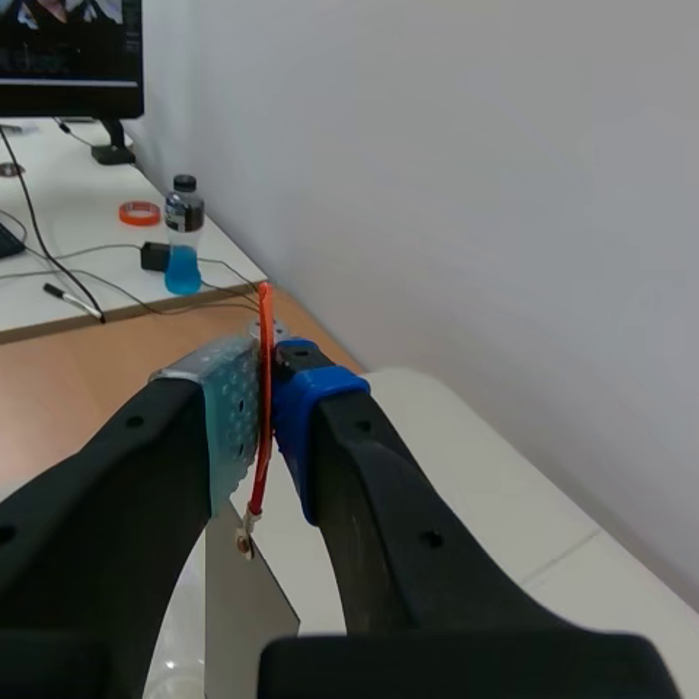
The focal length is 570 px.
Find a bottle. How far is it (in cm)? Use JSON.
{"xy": [182, 204], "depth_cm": 99.4}
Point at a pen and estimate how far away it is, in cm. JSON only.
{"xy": [53, 290], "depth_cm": 103.1}
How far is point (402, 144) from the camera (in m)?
0.81
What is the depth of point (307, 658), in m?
0.04
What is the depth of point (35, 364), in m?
0.90
